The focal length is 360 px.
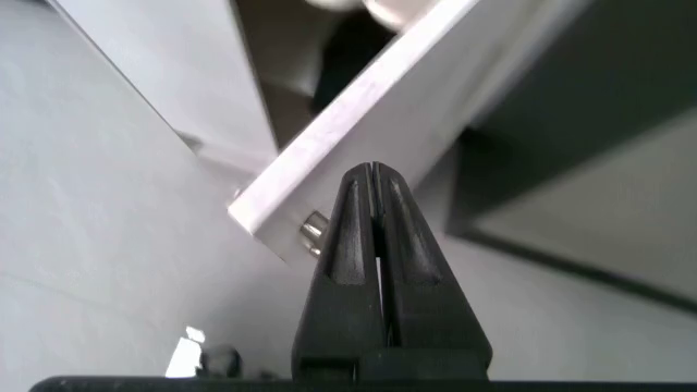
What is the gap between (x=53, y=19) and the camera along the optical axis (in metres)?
1.073

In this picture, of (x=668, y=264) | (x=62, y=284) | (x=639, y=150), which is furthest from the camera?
(x=62, y=284)

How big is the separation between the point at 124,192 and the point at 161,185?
0.102 metres

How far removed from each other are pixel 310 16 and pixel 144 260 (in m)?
0.753

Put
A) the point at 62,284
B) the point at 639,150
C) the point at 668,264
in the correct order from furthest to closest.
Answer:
the point at 62,284, the point at 668,264, the point at 639,150

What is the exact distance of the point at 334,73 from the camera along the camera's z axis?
2.061 feet

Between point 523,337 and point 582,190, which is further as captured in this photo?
point 523,337

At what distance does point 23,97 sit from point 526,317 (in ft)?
5.077

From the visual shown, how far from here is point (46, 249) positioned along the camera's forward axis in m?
0.951

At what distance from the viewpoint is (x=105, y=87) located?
1.037 m

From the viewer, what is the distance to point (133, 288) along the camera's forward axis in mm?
935

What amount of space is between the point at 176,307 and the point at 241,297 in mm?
165

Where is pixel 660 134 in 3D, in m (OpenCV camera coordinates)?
(0.297, -0.057, 0.334)

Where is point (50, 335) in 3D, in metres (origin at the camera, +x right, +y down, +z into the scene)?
(-0.748, 0.359, 0.898)

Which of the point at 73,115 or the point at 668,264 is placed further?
the point at 73,115

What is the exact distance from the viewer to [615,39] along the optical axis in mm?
428

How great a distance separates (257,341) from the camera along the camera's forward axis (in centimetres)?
92.1

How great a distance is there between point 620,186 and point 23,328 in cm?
130.1

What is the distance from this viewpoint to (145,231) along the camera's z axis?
38.01 inches

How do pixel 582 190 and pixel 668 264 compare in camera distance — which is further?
pixel 668 264

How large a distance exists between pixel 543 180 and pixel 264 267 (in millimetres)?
714

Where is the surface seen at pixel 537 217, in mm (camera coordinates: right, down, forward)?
(334, 40, 620)

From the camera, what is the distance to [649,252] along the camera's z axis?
2.134 feet
